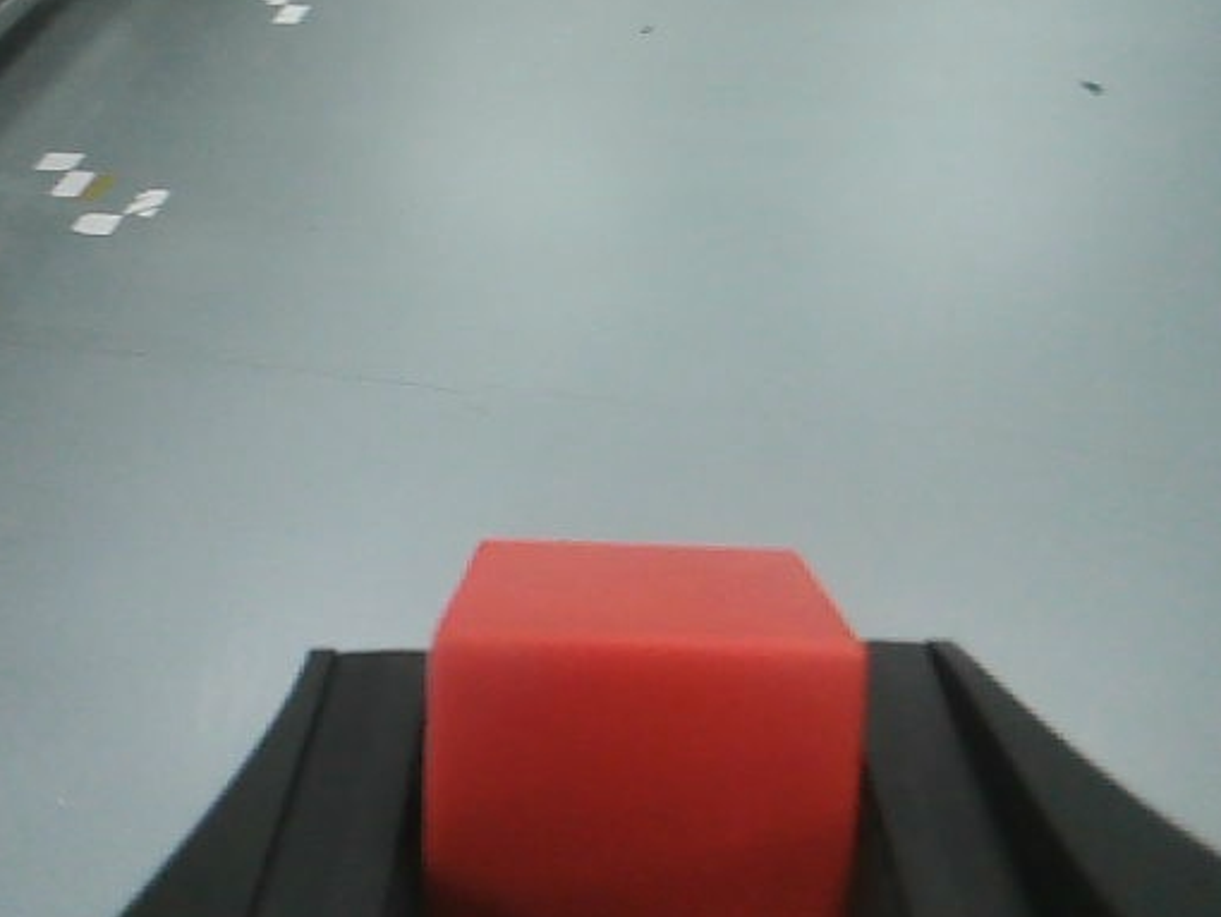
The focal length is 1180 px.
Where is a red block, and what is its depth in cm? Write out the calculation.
Position in the image: (642, 769)
Edges: (424, 780), (858, 780)
Span in the image = 858 − 424 = 434 px
Physical span ≈ 3.6 cm
Distance from the camera = focal length × physical span ÷ span in the image = 1180 × 3.6 ÷ 434 = 9.8 cm
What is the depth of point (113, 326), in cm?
162.5
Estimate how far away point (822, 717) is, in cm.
9.8
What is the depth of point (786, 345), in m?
1.44
